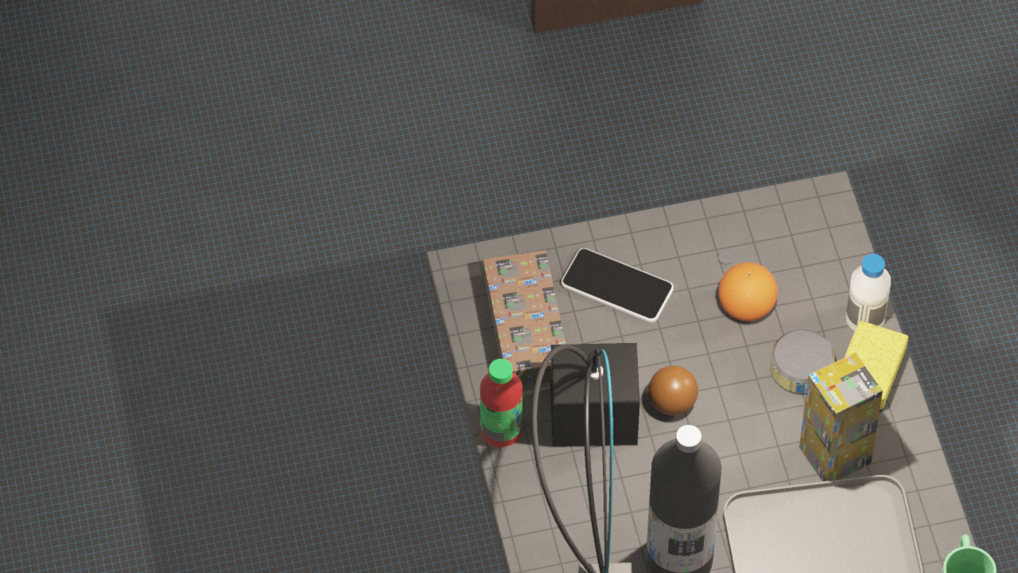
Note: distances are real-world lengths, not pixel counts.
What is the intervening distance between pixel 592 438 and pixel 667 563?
23.1 cm

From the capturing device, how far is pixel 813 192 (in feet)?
16.00

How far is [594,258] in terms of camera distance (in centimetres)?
480.7

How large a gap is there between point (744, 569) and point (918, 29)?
1.79 m

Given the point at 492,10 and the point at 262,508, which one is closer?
the point at 262,508

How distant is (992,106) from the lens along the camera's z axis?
6.00 metres

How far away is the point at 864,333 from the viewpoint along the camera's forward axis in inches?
185.25

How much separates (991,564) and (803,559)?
25.5cm

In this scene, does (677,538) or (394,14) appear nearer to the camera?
(677,538)

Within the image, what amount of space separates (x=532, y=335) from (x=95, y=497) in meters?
1.15

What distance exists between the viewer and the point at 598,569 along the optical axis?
4371mm

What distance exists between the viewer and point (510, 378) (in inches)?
178.99

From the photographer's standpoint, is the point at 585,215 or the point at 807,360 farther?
the point at 585,215

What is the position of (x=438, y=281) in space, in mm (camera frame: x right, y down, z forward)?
(-97, -7, 4798)

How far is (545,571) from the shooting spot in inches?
179.17

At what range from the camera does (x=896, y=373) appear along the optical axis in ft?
15.44

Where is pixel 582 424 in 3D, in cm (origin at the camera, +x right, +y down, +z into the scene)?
(9.7, 18.2, 460.5)
